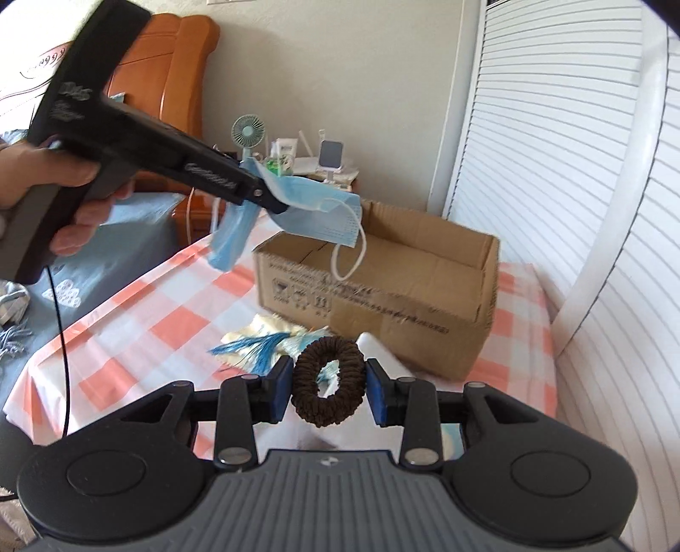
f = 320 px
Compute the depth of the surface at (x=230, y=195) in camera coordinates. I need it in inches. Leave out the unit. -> 6
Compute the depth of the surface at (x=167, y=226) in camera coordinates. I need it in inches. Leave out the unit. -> 29
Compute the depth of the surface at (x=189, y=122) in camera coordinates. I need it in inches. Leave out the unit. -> 31
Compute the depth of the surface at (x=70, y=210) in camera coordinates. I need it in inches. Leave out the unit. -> 5
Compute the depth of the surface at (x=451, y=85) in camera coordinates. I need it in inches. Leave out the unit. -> 33
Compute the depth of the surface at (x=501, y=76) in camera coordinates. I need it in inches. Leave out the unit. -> 24
